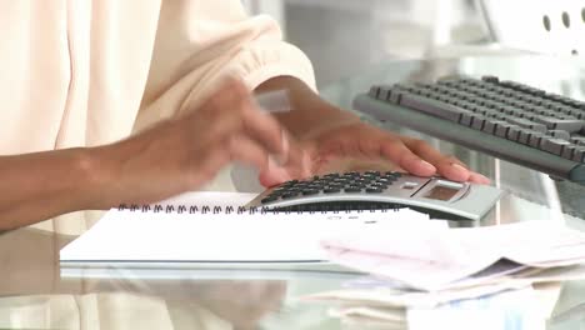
Operator: What is the direct line distance between the notebook spiral binding near [233, 209] and the calculator keypad near [335, 185]? Report lengths in millimeters.
Robot: They're about 68 mm apart.
Operator: Estimate the distance between the camera and the white notebook near [221, 230]. Report lengths in millimeters.
Robot: The depth is 1132 mm.
Operator: How far back from the lens is the calculator keypad? Report lengths in millimeters.
Robot: Its depth is about 1213 mm.
Operator: What would the white notebook near [221, 230] measure tip to tip? Report lengths in millimeters.
Robot: I make the white notebook near [221, 230] about 220 mm.
Operator: Need depth of the notebook spiral binding from the camera. Report lengths in millimeters.
Robot: Close to 1192 mm.
